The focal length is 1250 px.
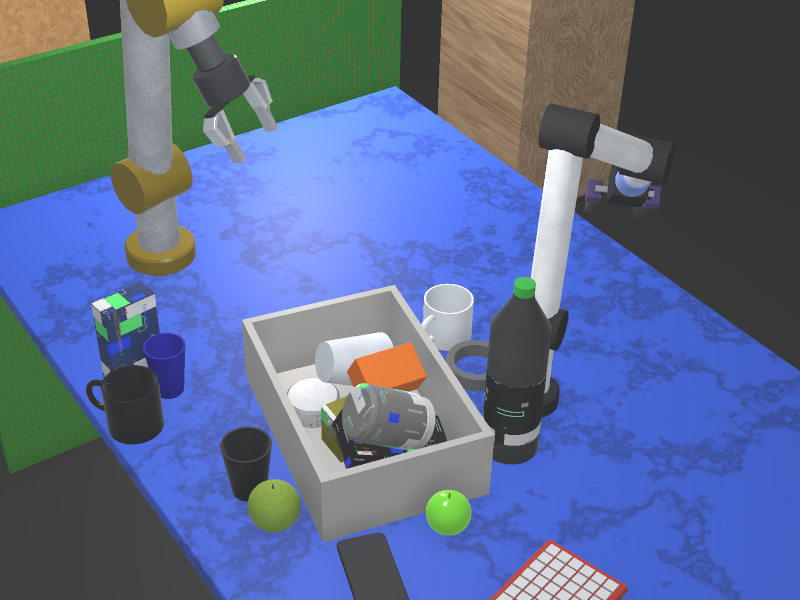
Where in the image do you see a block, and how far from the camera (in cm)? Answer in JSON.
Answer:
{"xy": [389, 369], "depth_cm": 186.8}

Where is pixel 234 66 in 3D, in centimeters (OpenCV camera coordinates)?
(-24.5, -34.6, 184.9)

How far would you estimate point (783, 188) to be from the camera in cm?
378.8

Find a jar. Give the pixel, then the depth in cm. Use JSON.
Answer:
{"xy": [388, 417], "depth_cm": 172.4}

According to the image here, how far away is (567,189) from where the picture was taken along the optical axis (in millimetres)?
1765

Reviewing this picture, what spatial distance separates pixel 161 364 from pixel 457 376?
472mm

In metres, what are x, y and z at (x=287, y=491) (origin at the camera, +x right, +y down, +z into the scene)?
(-0.158, 0.269, 1.753)

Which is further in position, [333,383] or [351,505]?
[333,383]

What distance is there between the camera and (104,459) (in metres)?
2.826

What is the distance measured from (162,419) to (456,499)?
0.493 metres

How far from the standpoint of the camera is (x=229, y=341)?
2114mm

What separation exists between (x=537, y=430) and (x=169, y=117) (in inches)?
32.02

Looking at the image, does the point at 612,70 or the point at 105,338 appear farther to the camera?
the point at 612,70

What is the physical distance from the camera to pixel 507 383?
179.8cm

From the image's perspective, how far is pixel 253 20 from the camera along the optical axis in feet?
8.314

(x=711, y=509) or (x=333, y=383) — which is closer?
(x=711, y=509)

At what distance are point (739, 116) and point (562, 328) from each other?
2.494 meters

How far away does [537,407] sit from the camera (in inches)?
72.47

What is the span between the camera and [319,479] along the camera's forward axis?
5.568 feet
